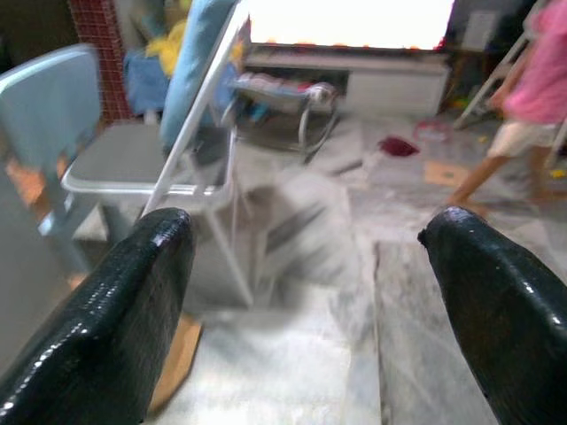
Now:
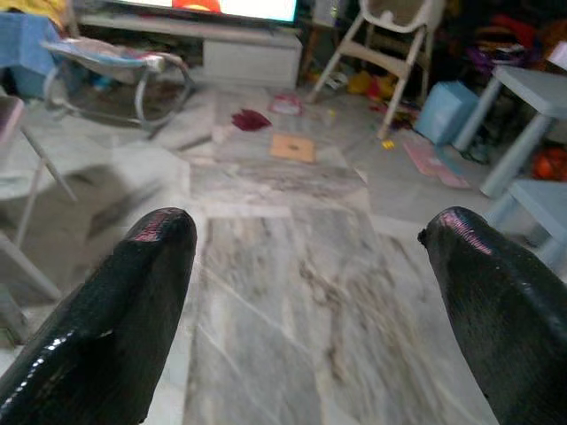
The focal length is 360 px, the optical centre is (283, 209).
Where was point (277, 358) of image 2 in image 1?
[473, 396]
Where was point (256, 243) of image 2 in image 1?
[427, 270]
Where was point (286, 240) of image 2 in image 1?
hidden
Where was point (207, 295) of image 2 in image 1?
[386, 319]
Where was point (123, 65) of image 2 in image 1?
[292, 98]
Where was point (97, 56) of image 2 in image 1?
[272, 91]
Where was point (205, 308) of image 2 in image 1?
[386, 332]
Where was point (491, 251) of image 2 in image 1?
on the gripper
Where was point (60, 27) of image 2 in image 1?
[237, 68]
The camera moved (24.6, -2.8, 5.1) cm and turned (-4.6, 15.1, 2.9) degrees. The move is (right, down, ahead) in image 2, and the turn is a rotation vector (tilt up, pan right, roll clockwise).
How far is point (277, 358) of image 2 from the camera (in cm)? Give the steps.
In image 1: (473, 396)
Lens distortion: small
With the camera's turn undone = (473, 396) rotated by (4.6, -15.1, -2.9) degrees = (367, 339)
Disparity in x = 367 − 277 = 90 px
Pixels from centre = 367 − 283 = 84 px
Depth = (focal length × move right − pixels from centre × move ahead) ÷ disparity = (360 × 24.6 − 84 × 5.1) ÷ 90 = (8856 − 428.4) ÷ 90 = 8427.6 ÷ 90 = 93.6 cm
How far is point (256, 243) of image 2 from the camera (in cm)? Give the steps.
In image 1: (427, 270)
Lens distortion: small
With the camera's turn undone = (427, 270) rotated by (4.6, -15.1, -2.9) degrees = (326, 233)
Disparity in x = 326 − 256 = 70 px
Pixels from centre = 326 − 283 = 43 px
Depth = (focal length × move right − pixels from centre × move ahead) ÷ disparity = (360 × 24.6 − 43 × 5.1) ÷ 70 = (8856 − 219.3) ÷ 70 = 8636.7 ÷ 70 = 123.4 cm
